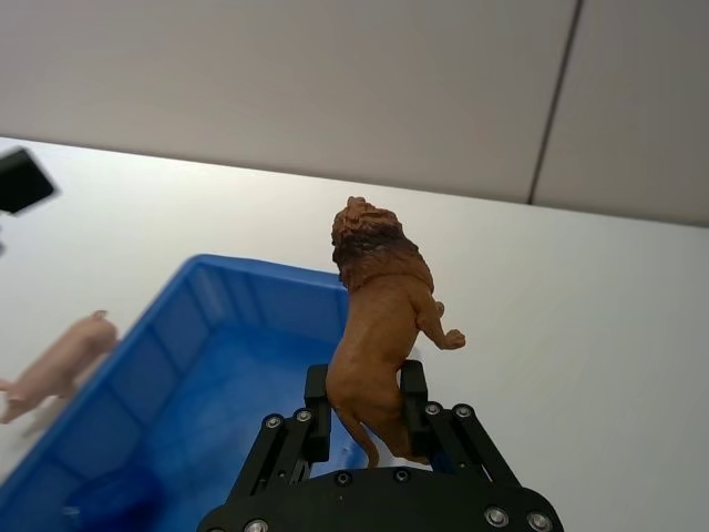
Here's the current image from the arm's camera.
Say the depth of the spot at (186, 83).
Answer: Its depth is about 53.5 centimetres.
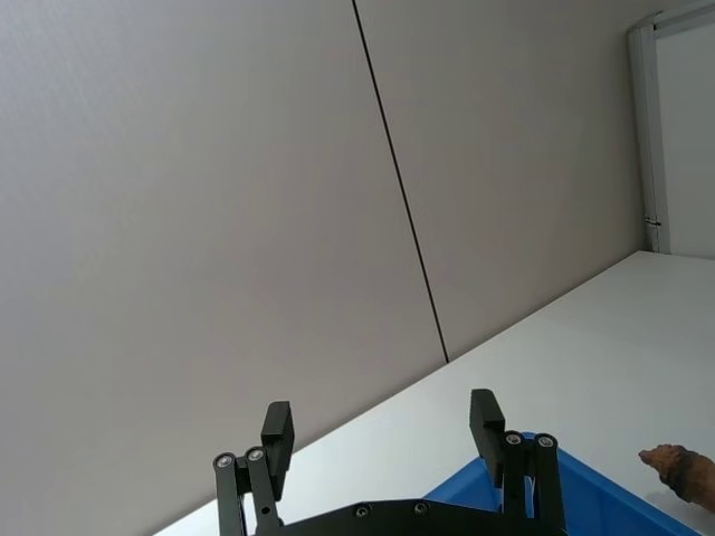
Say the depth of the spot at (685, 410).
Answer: Its depth is about 42.0 centimetres.
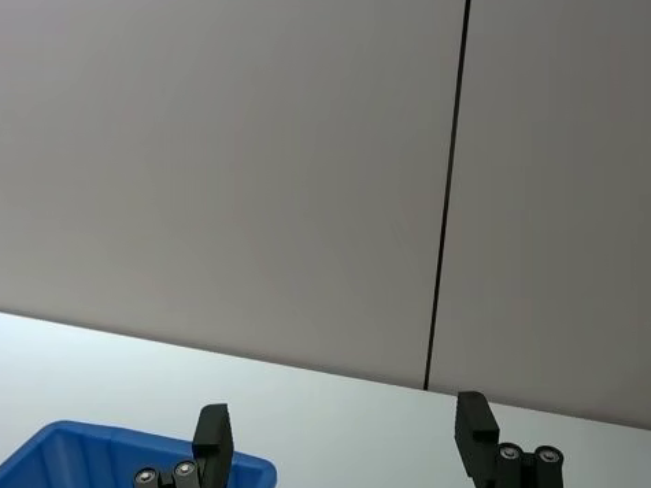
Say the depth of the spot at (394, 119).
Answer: Its depth is about 49.1 centimetres.
